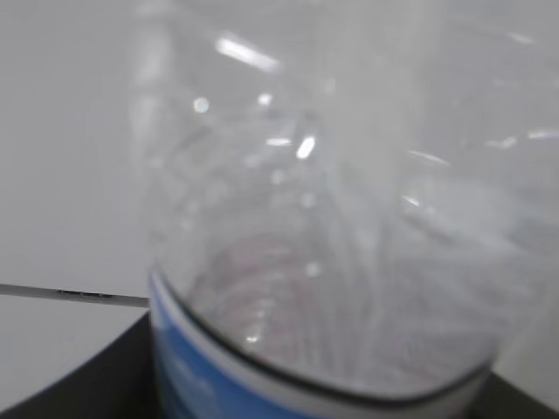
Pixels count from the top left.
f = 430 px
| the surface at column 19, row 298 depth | 33 cm |
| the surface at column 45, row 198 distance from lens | 33 cm |
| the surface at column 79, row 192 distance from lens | 34 cm |
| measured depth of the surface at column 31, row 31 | 33 cm |
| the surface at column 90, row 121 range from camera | 34 cm |
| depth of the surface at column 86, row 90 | 34 cm |
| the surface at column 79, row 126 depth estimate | 34 cm |
